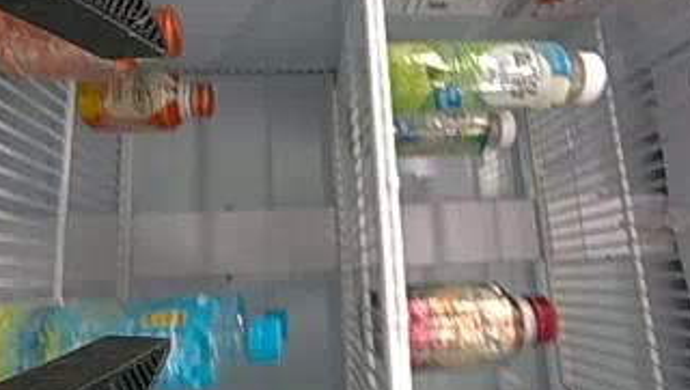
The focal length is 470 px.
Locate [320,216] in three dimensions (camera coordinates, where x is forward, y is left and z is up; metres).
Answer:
(0.632, 0.034, -0.029)

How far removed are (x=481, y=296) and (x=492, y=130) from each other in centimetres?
21.6

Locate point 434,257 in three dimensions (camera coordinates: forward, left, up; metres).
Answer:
(0.628, -0.119, -0.084)

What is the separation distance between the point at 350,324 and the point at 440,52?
1.181 feet

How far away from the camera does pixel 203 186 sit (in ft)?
2.093

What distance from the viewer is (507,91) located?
0.343m

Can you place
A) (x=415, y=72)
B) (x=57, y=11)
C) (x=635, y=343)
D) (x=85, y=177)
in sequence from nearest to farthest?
(x=57, y=11), (x=415, y=72), (x=635, y=343), (x=85, y=177)

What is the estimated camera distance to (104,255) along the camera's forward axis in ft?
1.933

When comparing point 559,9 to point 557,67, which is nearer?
point 557,67

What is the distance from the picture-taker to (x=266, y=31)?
543 mm

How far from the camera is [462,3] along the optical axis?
510mm

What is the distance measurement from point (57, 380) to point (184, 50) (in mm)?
513

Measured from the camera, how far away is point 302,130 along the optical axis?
0.666 m

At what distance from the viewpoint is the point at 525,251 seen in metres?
0.640

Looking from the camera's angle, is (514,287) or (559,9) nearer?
(559,9)

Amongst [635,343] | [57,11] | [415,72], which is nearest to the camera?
[57,11]

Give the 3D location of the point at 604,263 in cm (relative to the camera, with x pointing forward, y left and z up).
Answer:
(58.9, -32.6, -8.7)

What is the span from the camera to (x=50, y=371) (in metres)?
0.136

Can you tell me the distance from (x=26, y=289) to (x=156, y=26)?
0.378 meters

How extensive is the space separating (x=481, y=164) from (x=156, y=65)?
1.532 feet

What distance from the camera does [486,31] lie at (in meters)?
0.568

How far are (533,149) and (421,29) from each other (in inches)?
9.57

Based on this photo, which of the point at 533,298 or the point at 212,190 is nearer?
the point at 533,298
